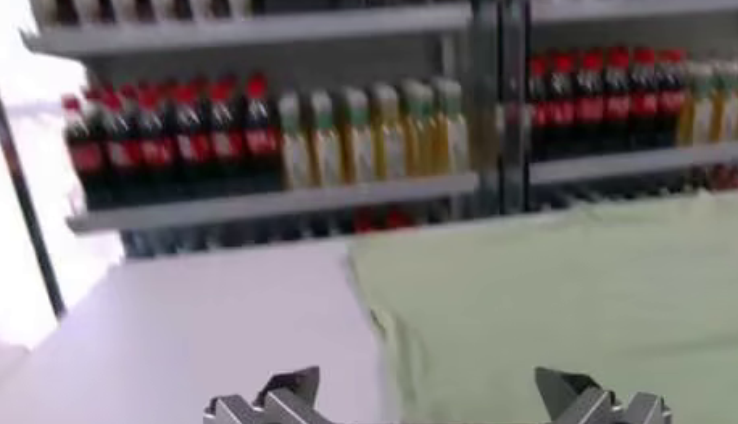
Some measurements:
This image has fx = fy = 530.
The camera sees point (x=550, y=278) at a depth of 20 inches.
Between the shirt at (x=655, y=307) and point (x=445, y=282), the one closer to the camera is the shirt at (x=655, y=307).
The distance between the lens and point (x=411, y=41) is 58 inches.
